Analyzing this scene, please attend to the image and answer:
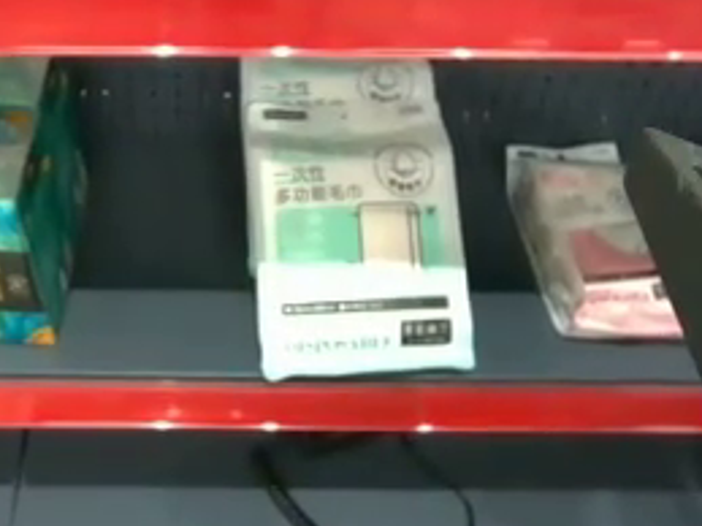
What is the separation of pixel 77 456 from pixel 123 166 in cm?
39.7

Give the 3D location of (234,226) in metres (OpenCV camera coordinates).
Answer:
(-0.108, -0.034, 0.816)

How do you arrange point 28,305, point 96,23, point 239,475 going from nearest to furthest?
point 96,23 → point 28,305 → point 239,475

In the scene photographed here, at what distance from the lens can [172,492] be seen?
1035mm

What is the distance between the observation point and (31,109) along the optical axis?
0.61m

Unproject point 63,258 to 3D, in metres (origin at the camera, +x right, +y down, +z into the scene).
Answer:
(-0.238, -0.003, 0.716)

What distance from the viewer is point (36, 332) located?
0.70 metres

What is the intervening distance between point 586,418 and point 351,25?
47.8 cm

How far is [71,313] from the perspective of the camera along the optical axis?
0.74 m

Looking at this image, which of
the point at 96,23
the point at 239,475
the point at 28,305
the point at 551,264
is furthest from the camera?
the point at 239,475

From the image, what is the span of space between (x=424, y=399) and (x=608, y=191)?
27.2 centimetres

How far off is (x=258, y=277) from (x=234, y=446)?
419mm

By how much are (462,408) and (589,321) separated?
0.13 meters

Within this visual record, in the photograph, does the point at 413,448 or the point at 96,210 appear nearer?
the point at 96,210

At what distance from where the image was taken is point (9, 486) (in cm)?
99.6

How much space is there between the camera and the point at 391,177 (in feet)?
2.45

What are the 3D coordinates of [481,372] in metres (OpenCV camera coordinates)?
(0.105, 0.090, 0.766)

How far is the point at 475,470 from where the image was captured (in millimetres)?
1136

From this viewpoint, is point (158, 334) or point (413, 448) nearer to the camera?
point (158, 334)

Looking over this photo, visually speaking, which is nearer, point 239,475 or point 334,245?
point 334,245

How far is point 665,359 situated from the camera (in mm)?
808

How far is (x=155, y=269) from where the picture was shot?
78.0 centimetres

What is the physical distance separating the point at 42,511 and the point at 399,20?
0.78 meters
